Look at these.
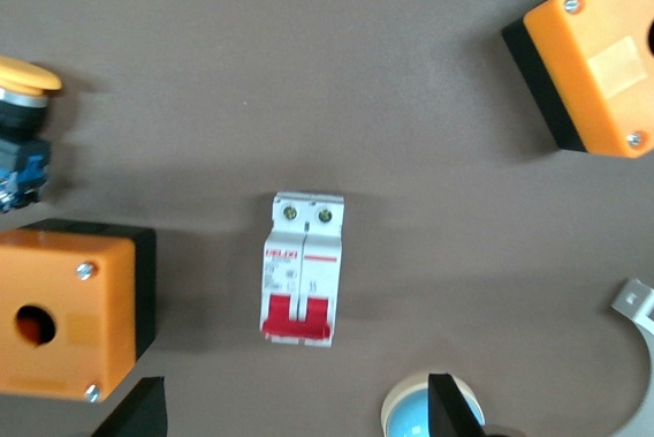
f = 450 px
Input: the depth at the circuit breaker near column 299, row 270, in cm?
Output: 20.7
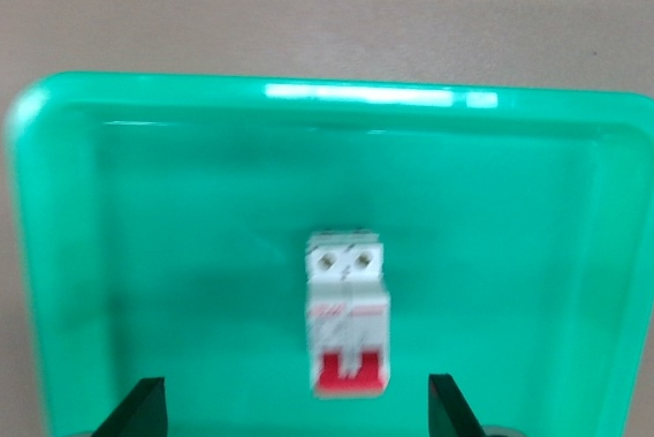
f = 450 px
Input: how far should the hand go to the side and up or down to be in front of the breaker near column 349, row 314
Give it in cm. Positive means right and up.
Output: [2.1, 1.4]
